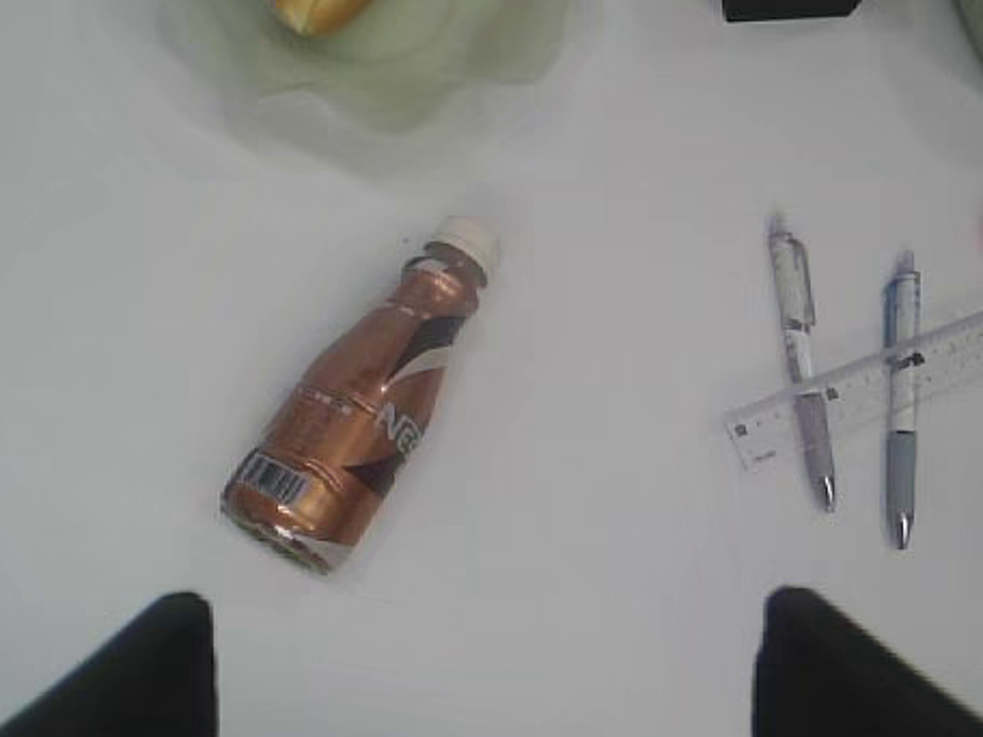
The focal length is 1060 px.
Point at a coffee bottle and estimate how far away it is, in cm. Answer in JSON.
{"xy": [363, 425], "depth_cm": 42.0}
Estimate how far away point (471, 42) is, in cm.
52.8
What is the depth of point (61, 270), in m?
0.478
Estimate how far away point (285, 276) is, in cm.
49.1
